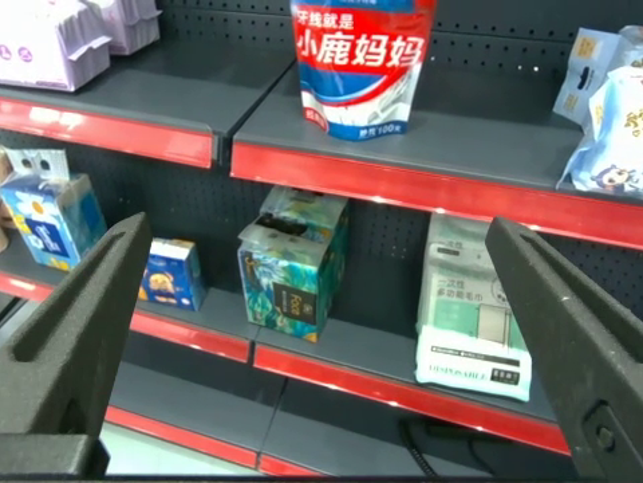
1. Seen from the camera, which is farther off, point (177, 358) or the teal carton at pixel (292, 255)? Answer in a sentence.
I think point (177, 358).
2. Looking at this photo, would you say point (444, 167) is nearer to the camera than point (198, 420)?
Yes.
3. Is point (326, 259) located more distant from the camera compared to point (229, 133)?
Yes.
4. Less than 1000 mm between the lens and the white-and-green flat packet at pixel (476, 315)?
Yes.
